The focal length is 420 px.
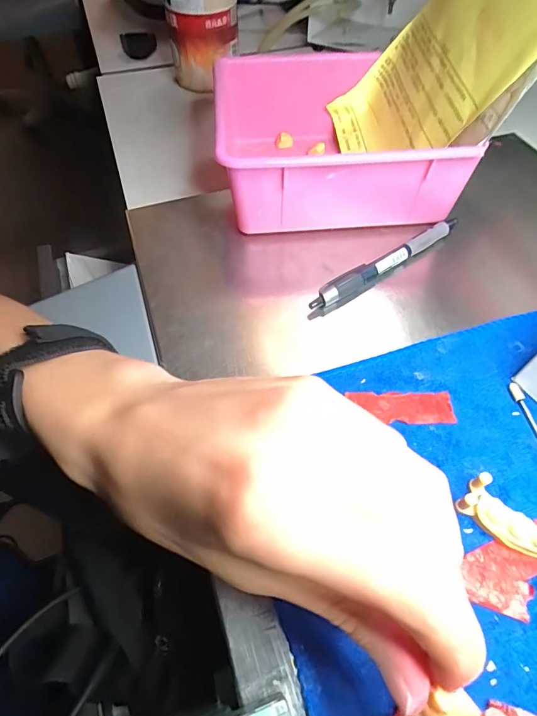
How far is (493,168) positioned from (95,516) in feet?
1.606

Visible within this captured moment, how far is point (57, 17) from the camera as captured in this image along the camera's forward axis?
66.1 cm

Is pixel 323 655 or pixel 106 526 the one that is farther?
pixel 106 526

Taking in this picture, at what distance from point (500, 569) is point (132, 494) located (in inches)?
6.62

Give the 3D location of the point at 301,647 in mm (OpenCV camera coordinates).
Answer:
(14, 124, 179)

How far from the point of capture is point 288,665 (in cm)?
17.7

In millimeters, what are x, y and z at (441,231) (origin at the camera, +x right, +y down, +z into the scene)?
(127, -92, 305)

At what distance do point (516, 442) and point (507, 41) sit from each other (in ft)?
0.748

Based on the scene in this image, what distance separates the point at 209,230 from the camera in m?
0.321

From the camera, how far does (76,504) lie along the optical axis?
10.46 inches

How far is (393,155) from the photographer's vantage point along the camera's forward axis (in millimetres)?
261

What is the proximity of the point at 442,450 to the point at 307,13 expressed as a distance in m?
0.492

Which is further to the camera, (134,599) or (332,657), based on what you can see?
(134,599)

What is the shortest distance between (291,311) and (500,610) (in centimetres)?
18.7

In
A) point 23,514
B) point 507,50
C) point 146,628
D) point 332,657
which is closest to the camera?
point 332,657

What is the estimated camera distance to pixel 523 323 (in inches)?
10.44

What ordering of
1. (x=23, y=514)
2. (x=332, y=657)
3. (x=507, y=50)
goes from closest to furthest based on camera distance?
(x=332, y=657) → (x=507, y=50) → (x=23, y=514)

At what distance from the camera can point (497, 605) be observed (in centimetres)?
18.3

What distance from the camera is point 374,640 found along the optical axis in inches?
4.80

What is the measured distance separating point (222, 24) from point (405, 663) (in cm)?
49.4

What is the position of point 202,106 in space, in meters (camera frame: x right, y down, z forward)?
(-0.067, -0.255, 0.422)

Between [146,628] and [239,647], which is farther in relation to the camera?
[146,628]

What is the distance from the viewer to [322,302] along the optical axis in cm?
27.2
